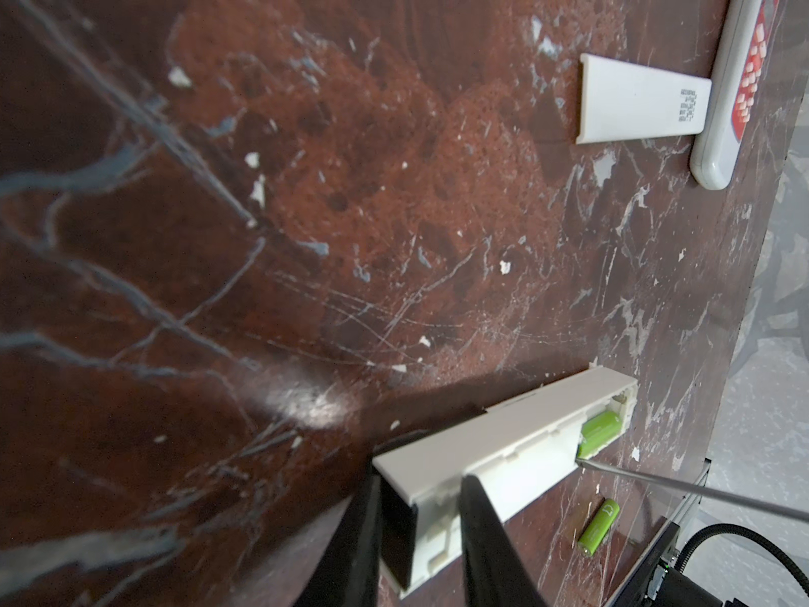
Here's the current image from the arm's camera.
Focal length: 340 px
- In the wrist camera image, what side-to-side and up-down translation aligns the tool tip with the long white remote control near column 737, row 68?
Options: right 200 millimetres, then up 115 millimetres | right 200 millimetres, then down 115 millimetres | left 200 millimetres, then down 115 millimetres | left 200 millimetres, then up 115 millimetres
- right 200 millimetres, then up 115 millimetres
- What advance is still needed to bring the fingertips level with the long white remote control near column 737, row 68?
Options: 283 millimetres | 186 millimetres
- 186 millimetres
- Which way and how far, on each of its three axes, should the hand travel to reach the green battery near column 592, row 536?
Options: right 121 millimetres, then down 154 millimetres, then forward 80 millimetres | left 121 millimetres, then up 154 millimetres, then forward 80 millimetres | right 121 millimetres, then up 154 millimetres, then forward 80 millimetres | left 121 millimetres, then down 154 millimetres, then forward 80 millimetres
- right 121 millimetres, then down 154 millimetres, then forward 80 millimetres
